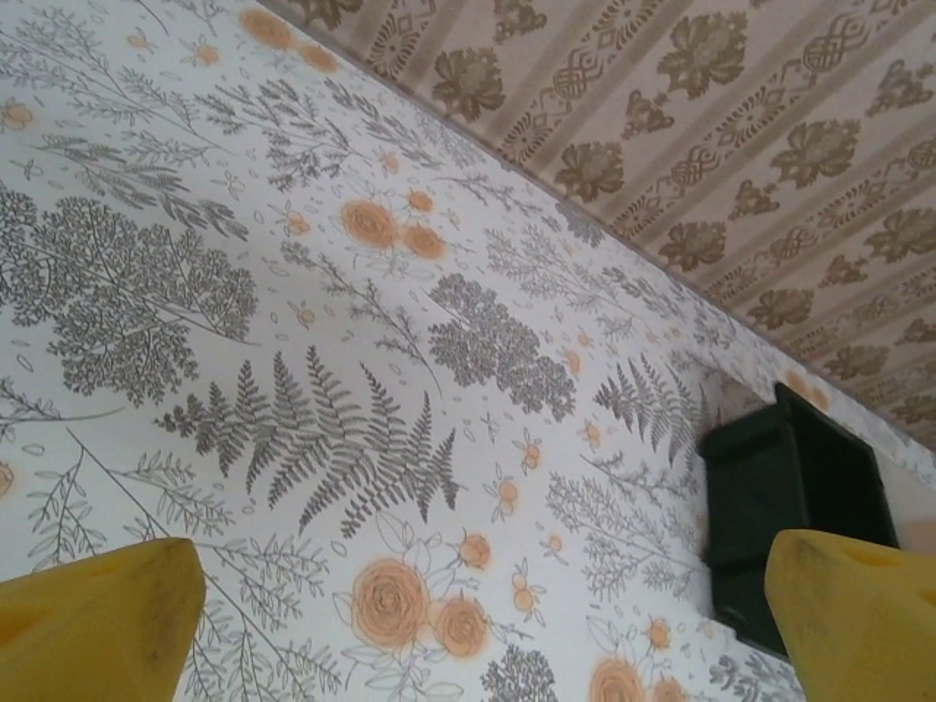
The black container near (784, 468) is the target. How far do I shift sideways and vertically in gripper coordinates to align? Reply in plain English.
The gripper should go 21.1 centimeters right and 16.9 centimeters down.
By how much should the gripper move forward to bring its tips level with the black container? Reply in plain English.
24.5 centimeters along the approach axis.
